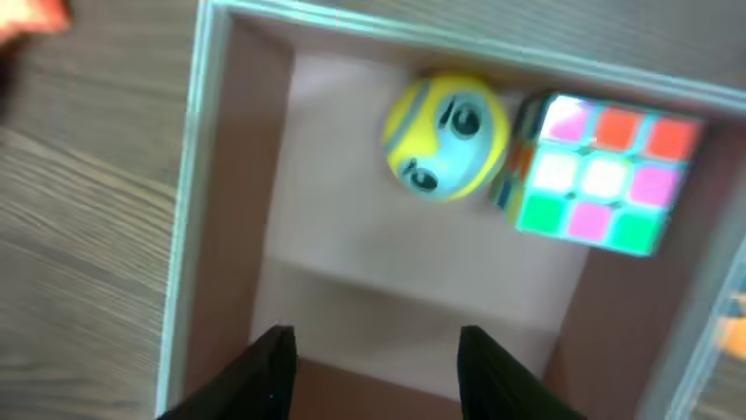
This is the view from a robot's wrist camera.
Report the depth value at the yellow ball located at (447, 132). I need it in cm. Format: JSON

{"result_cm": 15.4}

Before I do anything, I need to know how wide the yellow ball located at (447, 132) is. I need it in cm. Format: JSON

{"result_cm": 5.2}

